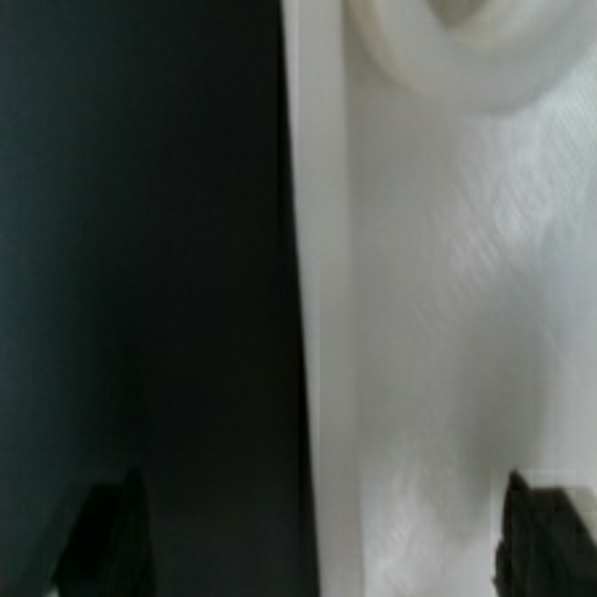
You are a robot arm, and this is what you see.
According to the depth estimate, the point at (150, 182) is 3.5 inches from the camera.
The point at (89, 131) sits 3.4 inches from the camera.
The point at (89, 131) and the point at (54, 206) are 0.5 inches apart.
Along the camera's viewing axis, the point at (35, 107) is 3.4 inches out.
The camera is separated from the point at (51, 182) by 3.5 inches.
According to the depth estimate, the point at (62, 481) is 4.0 inches from the camera.
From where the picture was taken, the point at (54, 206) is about 3.5 inches away.
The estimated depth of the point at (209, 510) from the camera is 4.1 inches.
